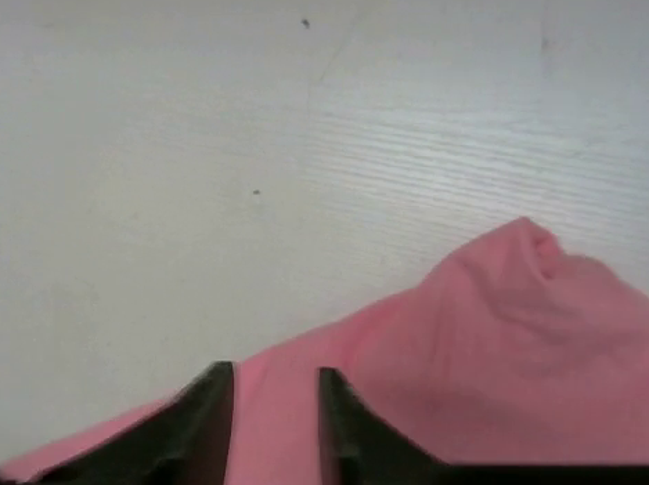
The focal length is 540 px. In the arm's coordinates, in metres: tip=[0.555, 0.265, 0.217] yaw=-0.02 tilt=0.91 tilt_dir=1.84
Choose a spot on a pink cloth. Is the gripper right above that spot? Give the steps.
Pink cloth: at (520, 355)
Going straight down, the gripper lands at: (393, 339)
Offset right in the image ≈ 0.071 m
Offset up in the image ≈ -0.007 m
Image right, in the arm's axes = (cos(yaw), sin(yaw)) = (cos(-0.02), sin(-0.02)) = (1.000, -0.020)
Image up, in the arm's axes = (-sin(yaw), cos(yaw)) = (0.020, 1.000)
Move = offset right × image right + offset up × image up = 0.071 × (1.000, -0.020) + (-0.007) × (0.020, 1.000) = (0.071, -0.008) m
Goal = tip + move = (0.555, 0.265) + (0.071, -0.008) = (0.626, 0.257) m
Distance to move = √(0.071² + (-0.008)²) = 0.071 m
Lined up (within 0.02 m)? 0.071 ≥ 0.02, so no
